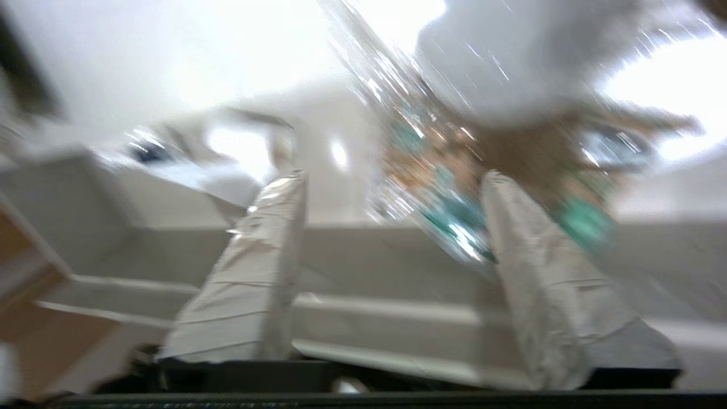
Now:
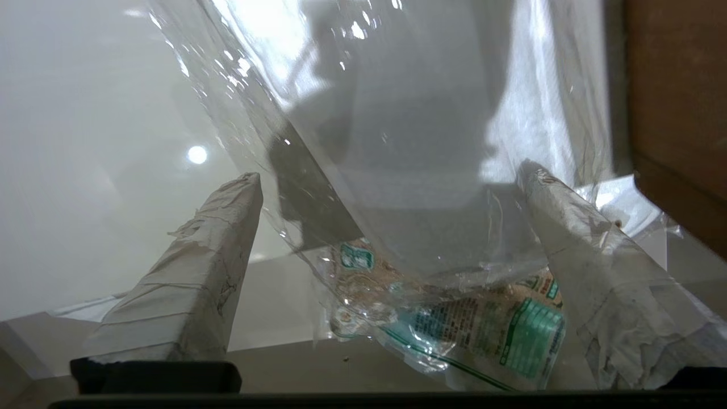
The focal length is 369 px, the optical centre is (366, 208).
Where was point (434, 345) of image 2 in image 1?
[472, 234]
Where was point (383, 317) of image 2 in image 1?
[431, 207]
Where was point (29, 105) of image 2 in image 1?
out of view
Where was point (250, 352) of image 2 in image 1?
[305, 229]
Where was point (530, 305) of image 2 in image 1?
[574, 204]
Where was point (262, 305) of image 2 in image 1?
[319, 185]
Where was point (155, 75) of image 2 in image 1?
out of view
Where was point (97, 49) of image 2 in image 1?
out of view
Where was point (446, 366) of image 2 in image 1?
[481, 255]
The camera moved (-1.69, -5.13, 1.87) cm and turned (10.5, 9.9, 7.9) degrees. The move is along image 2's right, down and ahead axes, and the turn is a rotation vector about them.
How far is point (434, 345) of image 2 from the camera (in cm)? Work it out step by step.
In image 1: (472, 234)
Lens distortion: small
Without the rotation = (472, 234) rotated by (-10.5, -9.9, -7.9) degrees = (415, 291)
Shift in y = 291 - 345 = -54 px
Pixels from centre = 291 - 208 = 83 px
Depth = (focal length * move down - pixels from centre * move ahead) / shift = (369 * (-5.13) - 83 * 1.87) / (-54) = (-1892.97 - 155.21) / (-54) = -2048.18 / (-54) = 37.9 cm
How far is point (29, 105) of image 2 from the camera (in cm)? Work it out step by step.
In image 1: out of view, so can't triangulate
Depth: about 18.7 cm
